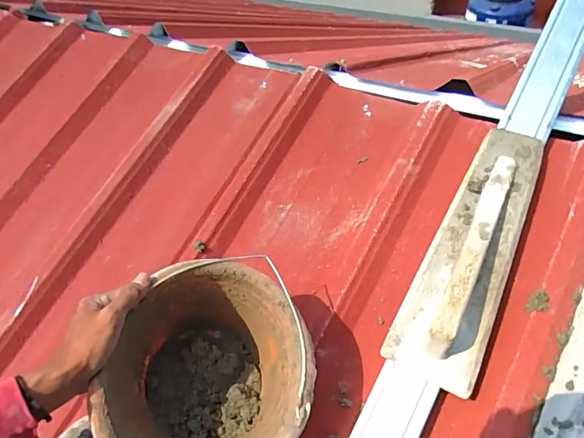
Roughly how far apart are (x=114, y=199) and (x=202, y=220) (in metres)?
0.205

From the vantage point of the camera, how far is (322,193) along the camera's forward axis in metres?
0.769

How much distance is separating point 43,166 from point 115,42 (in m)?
0.412

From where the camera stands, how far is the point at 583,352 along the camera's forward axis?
1.700 ft

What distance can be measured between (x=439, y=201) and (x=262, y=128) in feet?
1.183

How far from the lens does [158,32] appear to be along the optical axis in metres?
1.178

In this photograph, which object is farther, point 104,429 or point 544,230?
point 544,230

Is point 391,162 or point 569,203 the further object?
point 391,162

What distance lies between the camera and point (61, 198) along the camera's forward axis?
930 mm

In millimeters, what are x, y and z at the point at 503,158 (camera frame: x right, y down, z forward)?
(316, -90, 646)

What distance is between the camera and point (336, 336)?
640 millimetres

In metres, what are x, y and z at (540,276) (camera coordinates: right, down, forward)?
(0.336, 0.078, 0.585)

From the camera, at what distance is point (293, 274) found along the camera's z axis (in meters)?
0.714

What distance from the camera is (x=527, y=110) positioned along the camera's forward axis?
26.61 inches

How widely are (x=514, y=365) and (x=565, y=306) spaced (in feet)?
0.345

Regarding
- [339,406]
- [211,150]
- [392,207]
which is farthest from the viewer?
[211,150]

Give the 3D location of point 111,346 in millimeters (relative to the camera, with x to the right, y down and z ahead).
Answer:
(-193, 136, 461)

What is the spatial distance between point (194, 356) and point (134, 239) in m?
0.306

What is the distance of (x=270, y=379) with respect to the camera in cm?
59.7

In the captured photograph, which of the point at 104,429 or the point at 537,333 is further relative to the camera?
the point at 537,333

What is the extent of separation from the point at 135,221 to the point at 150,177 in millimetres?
97

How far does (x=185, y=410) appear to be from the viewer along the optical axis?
23.14 inches

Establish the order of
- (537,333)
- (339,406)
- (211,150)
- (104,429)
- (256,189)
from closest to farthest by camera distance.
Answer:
1. (104,429)
2. (537,333)
3. (339,406)
4. (256,189)
5. (211,150)
